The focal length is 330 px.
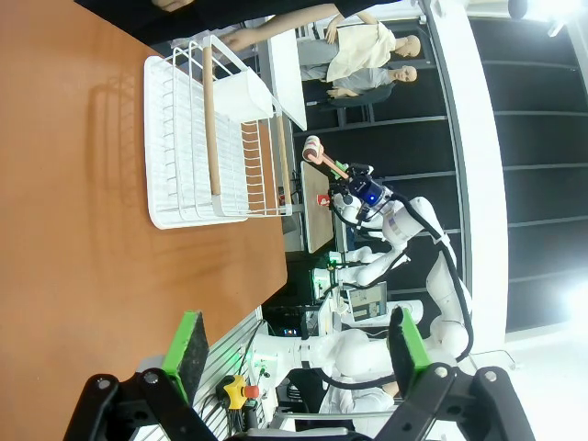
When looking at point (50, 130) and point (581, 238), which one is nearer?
point (50, 130)

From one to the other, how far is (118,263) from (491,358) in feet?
12.486

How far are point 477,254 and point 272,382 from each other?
9.392 ft

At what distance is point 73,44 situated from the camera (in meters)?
0.321

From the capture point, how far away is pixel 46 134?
0.964 feet

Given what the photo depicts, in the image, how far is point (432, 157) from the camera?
3.301m

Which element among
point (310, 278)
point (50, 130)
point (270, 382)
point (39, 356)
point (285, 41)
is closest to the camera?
point (39, 356)

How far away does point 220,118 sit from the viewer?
2.615ft

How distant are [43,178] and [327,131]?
135.65 inches

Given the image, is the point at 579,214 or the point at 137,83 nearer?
the point at 137,83

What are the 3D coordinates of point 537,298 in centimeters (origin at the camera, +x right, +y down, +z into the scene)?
(283.8, 84.8, 309.4)

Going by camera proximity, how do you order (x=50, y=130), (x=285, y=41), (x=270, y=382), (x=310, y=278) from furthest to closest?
(x=310, y=278) → (x=285, y=41) → (x=270, y=382) → (x=50, y=130)

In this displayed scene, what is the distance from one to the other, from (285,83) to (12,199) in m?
1.238

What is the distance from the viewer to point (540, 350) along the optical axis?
2.824m

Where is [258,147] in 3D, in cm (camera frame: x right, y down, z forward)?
(-11.8, -26.2, 109.4)

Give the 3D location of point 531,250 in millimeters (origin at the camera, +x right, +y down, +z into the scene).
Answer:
(2666, 279, 3066)

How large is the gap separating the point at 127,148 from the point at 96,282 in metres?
0.205

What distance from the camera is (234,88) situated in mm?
649

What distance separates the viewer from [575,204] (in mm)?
2875

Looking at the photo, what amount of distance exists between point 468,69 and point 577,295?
9.764 feet

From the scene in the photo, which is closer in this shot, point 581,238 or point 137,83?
point 137,83

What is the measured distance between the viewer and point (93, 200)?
0.375 metres

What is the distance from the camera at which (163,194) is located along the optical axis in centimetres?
53.9
